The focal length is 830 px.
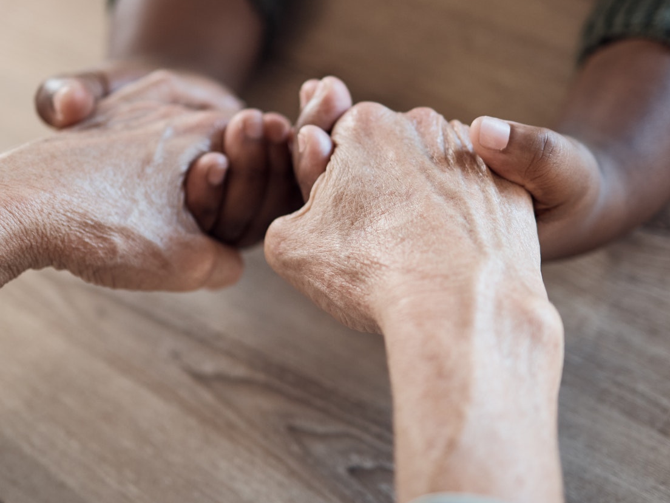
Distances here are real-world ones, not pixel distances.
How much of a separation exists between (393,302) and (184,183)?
203mm

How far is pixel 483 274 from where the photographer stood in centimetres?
40

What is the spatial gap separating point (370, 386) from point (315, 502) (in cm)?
8

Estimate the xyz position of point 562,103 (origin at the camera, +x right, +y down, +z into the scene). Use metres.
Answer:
(0.17, -0.11, 0.61)

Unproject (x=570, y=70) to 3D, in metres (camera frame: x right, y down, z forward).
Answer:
(0.18, -0.14, 0.64)

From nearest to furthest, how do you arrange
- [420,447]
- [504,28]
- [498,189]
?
1. [420,447]
2. [498,189]
3. [504,28]

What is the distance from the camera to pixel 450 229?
42 centimetres

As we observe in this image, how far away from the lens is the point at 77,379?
528 millimetres

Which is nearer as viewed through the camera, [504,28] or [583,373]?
[583,373]

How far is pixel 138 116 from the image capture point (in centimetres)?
56

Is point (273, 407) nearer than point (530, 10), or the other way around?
point (273, 407)

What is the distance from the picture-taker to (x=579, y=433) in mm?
500

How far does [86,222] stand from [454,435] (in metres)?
0.27

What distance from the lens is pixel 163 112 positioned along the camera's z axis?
57cm

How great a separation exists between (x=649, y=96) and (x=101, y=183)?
0.36 meters

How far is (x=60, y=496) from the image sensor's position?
485 millimetres

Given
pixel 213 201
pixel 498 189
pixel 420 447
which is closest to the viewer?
pixel 420 447

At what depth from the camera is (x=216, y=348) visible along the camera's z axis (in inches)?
21.4

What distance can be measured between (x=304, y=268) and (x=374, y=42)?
0.29 m

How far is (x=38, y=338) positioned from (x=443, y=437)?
1.03 feet

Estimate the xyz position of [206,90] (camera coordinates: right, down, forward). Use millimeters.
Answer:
(-94, -117, 597)

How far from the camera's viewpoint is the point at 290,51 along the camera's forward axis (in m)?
0.70
